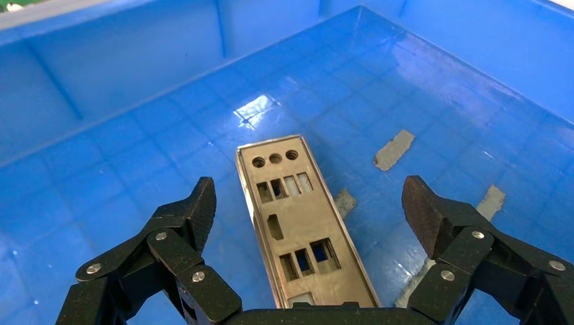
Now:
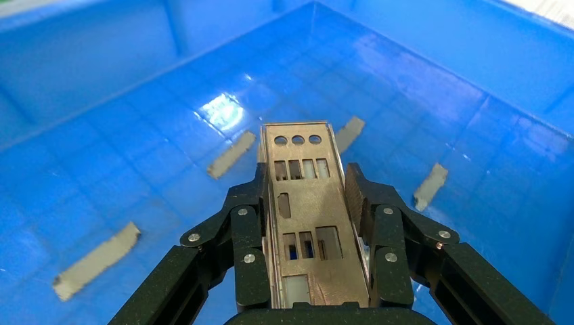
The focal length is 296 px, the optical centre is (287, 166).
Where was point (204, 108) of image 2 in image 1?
[246, 110]
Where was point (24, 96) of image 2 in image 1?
[75, 92]
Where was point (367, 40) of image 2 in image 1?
[416, 48]
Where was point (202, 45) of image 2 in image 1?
[246, 46]
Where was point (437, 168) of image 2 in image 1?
[493, 190]
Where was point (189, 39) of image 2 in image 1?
[235, 40]
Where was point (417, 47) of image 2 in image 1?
[469, 58]
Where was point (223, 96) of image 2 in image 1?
[266, 99]
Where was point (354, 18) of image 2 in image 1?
[401, 25]
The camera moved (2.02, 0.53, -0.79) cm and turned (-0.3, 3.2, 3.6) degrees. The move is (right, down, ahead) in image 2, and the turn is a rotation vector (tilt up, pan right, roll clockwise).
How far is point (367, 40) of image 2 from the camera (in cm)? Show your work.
Same point in image 1: (416, 48)
Lens distortion: small
With the camera's turn undone = (416, 48) rotated by (0.3, -3.2, -3.6) degrees = (390, 42)
Shift in x = 390 - 367 = 23 px
Pixels from centre = 390 - 287 = 103 px
Depth = (focal length * move right - pixels from centre * move ahead) / shift = (296 * 2.02 - 103 * (-0.79)) / 23 = (597.92 - (-81.37)) / 23 = 679.29 / 23 = 29.5 cm
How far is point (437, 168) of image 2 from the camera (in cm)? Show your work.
Same point in image 1: (493, 190)
Lens distortion: small
With the camera's turn undone = (493, 190) rotated by (0.3, -3.2, -3.6) degrees = (470, 176)
Shift in x = 470 - 437 = 33 px
Pixels from centre = 470 - 287 = 183 px
Depth = (focal length * move right - pixels from centre * move ahead) / shift = (296 * 2.02 - 183 * (-0.79)) / 33 = (597.92 - (-144.57)) / 33 = 742.49 / 33 = 22.5 cm
